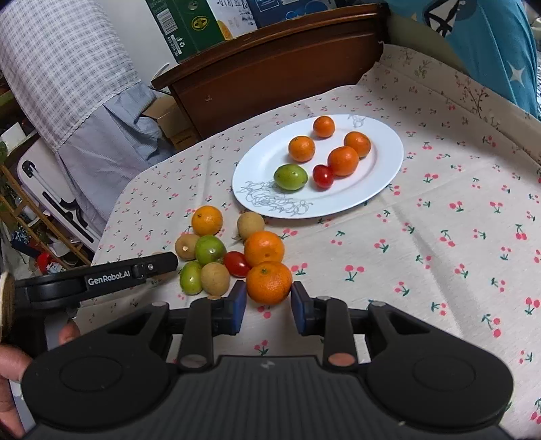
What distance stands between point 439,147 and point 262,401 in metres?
0.308

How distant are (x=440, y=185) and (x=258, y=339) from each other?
211mm

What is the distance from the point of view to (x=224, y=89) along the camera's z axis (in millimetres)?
453

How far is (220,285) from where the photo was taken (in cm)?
19.9

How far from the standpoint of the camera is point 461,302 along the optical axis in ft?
0.413

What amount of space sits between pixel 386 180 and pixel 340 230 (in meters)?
0.066

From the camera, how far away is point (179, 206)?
342 millimetres

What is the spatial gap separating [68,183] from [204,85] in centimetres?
56.7

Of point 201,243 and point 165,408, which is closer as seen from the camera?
point 165,408

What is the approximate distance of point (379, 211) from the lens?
0.677 feet

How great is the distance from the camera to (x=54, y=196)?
0.646 metres

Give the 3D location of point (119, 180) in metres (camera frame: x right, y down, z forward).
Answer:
(-0.438, -0.140, 0.647)

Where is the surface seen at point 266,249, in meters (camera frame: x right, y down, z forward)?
(-0.001, 0.017, 0.197)

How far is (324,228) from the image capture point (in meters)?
0.218

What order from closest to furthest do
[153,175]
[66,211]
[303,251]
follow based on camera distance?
[303,251] < [153,175] < [66,211]

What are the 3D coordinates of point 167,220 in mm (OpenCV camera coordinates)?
(-138, -10, 330)

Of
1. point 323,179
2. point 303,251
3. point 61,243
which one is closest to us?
point 303,251

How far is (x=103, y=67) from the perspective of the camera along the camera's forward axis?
488 mm

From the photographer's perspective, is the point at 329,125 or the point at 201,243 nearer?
the point at 201,243

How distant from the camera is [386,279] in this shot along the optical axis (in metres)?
0.164

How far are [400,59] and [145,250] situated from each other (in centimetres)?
48.6

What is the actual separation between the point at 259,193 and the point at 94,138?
0.594 meters

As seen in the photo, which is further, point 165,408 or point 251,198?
point 251,198
